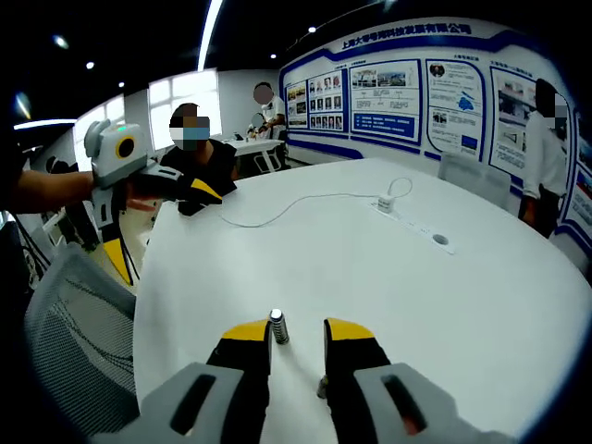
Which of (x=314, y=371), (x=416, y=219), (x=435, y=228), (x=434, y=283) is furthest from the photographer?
(x=416, y=219)

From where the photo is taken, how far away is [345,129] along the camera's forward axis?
106.45 inches

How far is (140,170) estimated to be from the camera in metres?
0.185

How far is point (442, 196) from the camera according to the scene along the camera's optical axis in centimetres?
57.2

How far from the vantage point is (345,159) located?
297.3 centimetres

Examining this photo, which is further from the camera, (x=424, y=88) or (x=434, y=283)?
(x=424, y=88)

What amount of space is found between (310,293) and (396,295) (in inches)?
5.00

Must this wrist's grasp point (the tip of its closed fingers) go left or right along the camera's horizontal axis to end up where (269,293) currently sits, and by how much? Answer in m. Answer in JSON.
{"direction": "left", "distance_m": 0.047}

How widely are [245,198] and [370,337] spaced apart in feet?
1.887

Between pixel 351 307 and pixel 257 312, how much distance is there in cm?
12.5

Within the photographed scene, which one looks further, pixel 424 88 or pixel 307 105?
pixel 307 105

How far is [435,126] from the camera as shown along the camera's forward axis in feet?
4.845

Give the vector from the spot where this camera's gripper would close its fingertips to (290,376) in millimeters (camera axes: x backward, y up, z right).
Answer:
(-38, -95, -13)

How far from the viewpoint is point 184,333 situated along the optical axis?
202 mm

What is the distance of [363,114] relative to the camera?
226.6 cm

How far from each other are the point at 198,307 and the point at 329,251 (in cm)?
24.1

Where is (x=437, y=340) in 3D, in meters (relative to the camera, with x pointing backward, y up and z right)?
(-0.170, -0.142, 0.176)

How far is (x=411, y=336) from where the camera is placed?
0.187 meters

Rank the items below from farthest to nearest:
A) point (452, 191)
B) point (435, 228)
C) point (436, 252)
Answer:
point (452, 191) > point (435, 228) > point (436, 252)

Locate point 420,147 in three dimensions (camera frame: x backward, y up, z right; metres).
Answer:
(-1.760, 0.922, 1.371)

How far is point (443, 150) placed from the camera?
4.948ft

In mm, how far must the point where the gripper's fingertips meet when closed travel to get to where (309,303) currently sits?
132

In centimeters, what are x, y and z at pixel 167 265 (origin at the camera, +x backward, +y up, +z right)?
(-32.4, -7.3, -26.4)

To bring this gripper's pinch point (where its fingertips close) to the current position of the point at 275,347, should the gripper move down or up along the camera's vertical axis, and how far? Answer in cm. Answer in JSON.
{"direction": "down", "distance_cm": 7.6}

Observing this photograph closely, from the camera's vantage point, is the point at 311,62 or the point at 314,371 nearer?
the point at 314,371

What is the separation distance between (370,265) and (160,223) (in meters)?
0.575

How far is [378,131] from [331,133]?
3.402 ft
